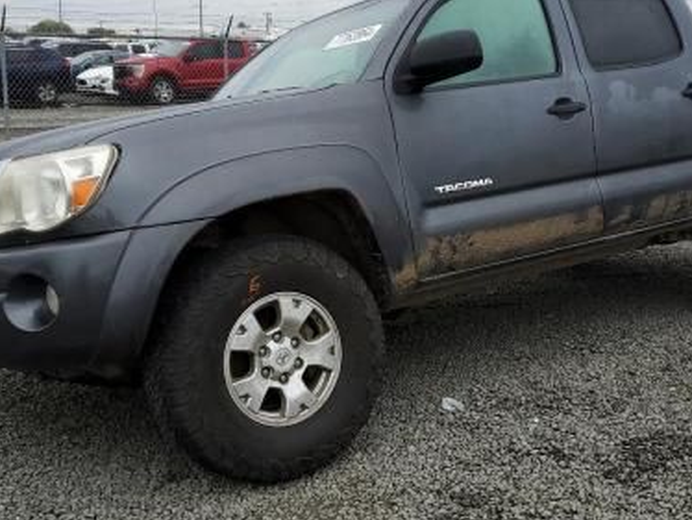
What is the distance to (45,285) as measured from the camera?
2947mm

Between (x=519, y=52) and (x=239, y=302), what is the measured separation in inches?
68.3

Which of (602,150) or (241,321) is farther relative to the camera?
(602,150)

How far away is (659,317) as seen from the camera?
4.93 meters

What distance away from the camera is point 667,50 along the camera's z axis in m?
4.34

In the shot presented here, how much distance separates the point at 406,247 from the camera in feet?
11.2

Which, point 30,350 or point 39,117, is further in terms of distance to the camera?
point 39,117

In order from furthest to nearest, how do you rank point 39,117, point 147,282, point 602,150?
1. point 39,117
2. point 602,150
3. point 147,282

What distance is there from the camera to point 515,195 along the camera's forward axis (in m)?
3.69

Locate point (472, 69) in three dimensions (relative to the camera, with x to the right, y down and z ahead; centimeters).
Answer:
(48, -72, 341)

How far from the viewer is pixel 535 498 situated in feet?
9.77

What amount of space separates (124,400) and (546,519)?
1978 millimetres

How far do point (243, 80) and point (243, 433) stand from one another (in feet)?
6.55

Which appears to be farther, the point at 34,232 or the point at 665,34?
the point at 665,34

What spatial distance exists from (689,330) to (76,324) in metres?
3.19

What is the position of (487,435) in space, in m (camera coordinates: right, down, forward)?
(0.54, 0.67, 3.49)

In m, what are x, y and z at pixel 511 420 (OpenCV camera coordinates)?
(0.66, 0.64, 3.62)

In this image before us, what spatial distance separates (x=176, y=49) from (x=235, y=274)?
19.3m

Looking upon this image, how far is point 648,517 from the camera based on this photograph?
2.82 m

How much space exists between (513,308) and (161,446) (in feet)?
7.85

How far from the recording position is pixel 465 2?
3.80 m

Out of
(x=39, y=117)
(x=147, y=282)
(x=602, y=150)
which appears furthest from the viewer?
(x=39, y=117)

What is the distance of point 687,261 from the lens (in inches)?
244
